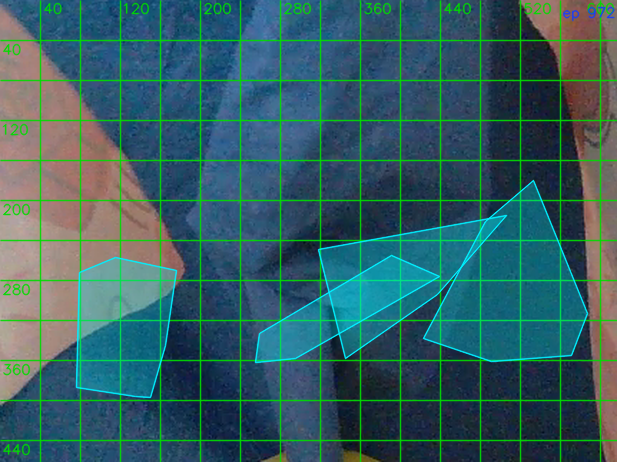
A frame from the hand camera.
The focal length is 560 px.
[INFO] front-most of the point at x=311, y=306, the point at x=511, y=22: The point at x=311, y=306
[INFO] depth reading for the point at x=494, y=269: 12cm
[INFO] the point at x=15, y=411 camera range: 11cm
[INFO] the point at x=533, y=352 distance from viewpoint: 12cm
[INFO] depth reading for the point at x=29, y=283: 11cm
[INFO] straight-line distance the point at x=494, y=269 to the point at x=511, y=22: 5cm
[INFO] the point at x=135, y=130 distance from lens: 13cm
